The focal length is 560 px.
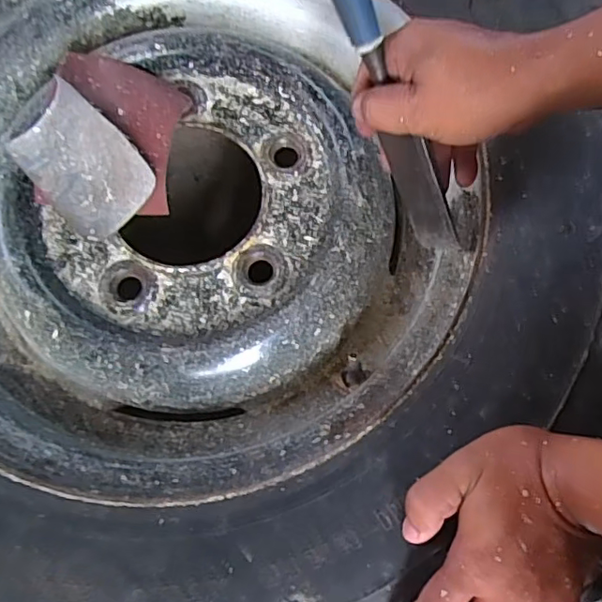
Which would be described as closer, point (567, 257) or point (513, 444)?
point (513, 444)

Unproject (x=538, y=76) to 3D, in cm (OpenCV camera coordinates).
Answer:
(12.5, -11.7, 28.9)

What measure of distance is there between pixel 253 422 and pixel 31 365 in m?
0.173

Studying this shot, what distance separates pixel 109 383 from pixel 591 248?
343 millimetres

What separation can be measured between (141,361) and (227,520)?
12.6cm

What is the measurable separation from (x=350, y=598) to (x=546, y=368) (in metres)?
0.182

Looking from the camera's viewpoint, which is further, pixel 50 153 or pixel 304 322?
pixel 50 153

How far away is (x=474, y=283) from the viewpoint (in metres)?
0.385

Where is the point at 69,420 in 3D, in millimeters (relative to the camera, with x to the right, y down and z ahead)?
(-166, 88, 428)

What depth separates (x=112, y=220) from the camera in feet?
1.423

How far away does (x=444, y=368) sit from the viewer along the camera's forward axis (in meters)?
0.365

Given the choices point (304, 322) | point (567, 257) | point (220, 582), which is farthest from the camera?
point (304, 322)

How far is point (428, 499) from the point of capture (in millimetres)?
299

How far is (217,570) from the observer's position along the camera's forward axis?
12.81 inches

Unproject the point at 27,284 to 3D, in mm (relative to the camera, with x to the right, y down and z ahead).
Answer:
(-189, -10, 421)

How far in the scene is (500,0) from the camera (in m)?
0.424

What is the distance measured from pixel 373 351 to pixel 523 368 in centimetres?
11.8

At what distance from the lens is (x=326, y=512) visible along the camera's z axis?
333 mm

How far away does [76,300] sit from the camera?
433mm

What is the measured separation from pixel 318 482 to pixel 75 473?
159 millimetres

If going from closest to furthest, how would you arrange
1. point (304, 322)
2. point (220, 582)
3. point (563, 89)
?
point (563, 89) < point (220, 582) < point (304, 322)

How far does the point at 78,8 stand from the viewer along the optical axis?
504 mm

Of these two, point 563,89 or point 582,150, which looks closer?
point 563,89
